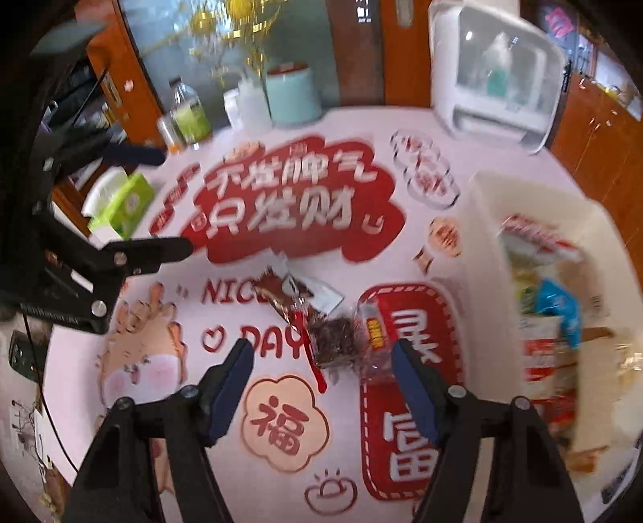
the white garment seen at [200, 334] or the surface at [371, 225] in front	not in view
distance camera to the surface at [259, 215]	31.8 cm
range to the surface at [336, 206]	30.5 cm
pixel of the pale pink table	[354, 475]
